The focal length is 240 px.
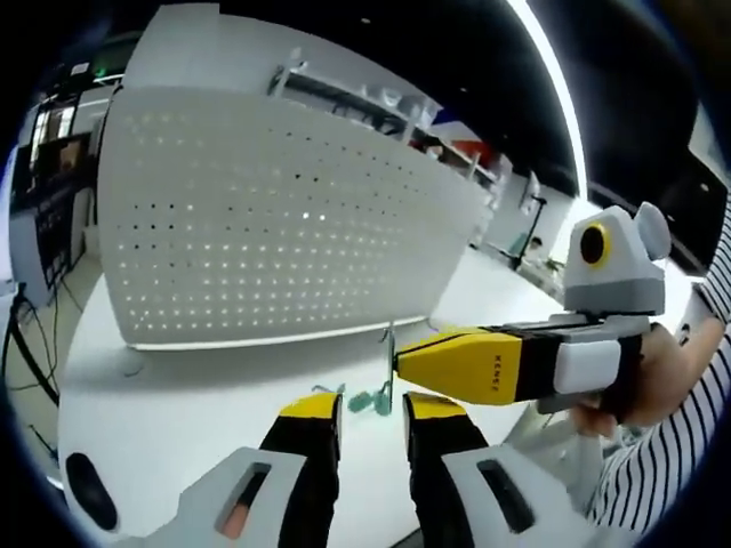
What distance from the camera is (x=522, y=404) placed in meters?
0.426

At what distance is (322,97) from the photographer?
2134 millimetres

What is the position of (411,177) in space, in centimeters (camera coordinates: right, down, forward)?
(7.0, -16.8, 37.2)

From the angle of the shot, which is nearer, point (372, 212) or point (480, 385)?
point (480, 385)

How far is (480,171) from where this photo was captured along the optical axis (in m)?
3.545

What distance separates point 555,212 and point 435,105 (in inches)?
136.34

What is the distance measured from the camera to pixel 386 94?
2.120m

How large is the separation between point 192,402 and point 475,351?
352mm

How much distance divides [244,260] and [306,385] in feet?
0.688

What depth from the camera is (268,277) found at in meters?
0.333

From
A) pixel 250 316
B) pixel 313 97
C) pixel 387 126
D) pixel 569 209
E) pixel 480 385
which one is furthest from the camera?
pixel 569 209

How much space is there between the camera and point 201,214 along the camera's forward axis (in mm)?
232

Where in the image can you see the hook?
(390, 340)

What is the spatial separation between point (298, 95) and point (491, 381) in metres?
2.889

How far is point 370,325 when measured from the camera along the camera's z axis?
0.530 metres

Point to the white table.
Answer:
[171,422]

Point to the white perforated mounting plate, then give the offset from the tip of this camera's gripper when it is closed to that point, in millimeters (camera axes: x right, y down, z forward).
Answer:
[263, 217], offset (-132, -129, 158)

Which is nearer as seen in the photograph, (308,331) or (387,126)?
(308,331)

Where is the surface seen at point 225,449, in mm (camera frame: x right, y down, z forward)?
(-176, 208, 204)

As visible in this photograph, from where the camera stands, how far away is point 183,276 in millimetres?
253
